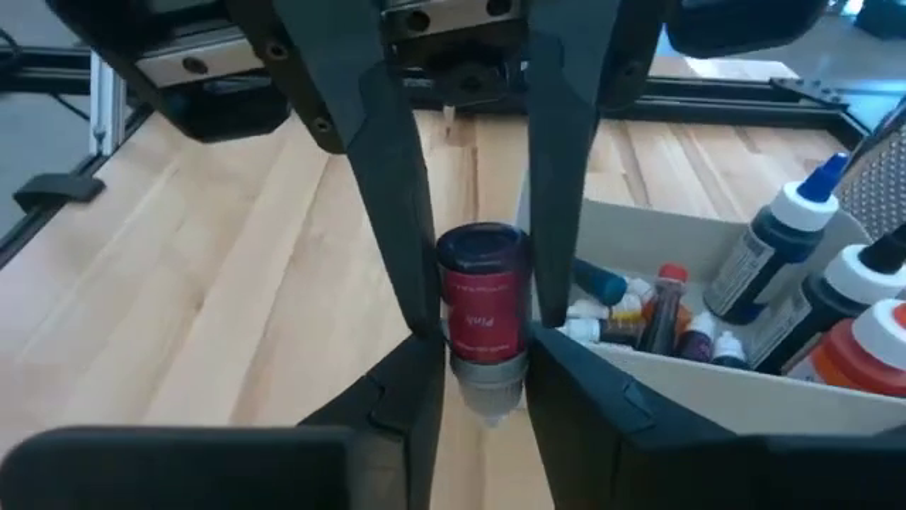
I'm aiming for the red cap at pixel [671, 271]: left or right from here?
Right

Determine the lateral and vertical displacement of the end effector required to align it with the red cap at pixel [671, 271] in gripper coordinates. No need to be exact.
Right 0.13m; down 0.05m

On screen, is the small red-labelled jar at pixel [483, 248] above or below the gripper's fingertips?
Above

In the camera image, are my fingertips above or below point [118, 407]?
Above

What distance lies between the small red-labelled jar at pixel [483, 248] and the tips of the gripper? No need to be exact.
Approx. 0.03m

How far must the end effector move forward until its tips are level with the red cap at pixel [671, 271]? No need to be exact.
Approx. 0.17m

